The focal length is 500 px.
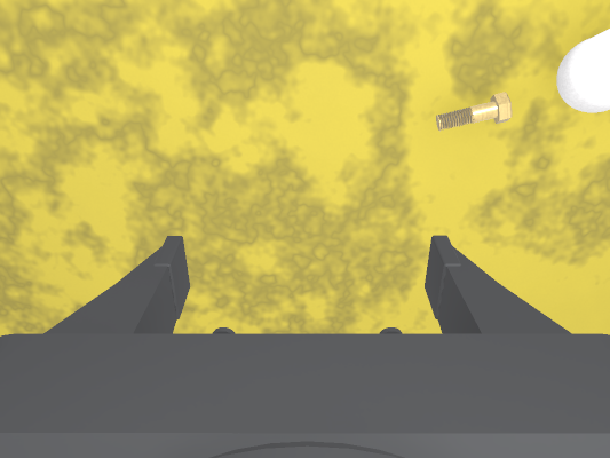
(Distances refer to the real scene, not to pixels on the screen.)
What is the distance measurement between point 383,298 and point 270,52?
11.5cm

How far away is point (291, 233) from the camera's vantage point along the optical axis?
207mm

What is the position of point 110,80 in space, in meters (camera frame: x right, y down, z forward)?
(-0.069, -0.053, 0.178)

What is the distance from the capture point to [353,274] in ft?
0.711

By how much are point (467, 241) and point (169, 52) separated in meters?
0.137

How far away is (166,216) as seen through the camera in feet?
0.669

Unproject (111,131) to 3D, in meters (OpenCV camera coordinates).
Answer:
(-0.072, -0.037, 0.187)

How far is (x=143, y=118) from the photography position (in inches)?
7.26

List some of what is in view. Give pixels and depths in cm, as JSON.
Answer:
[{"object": "bolt", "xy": [478, 112], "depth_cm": 17.5}]

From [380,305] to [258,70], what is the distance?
0.114m

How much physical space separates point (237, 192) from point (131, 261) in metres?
0.058

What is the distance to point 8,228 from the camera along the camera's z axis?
20.7 cm

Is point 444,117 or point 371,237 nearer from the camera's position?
point 444,117

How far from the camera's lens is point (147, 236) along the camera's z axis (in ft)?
0.684

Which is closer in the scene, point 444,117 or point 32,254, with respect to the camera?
point 444,117

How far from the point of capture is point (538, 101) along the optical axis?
18.0cm

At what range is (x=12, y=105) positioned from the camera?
0.183m
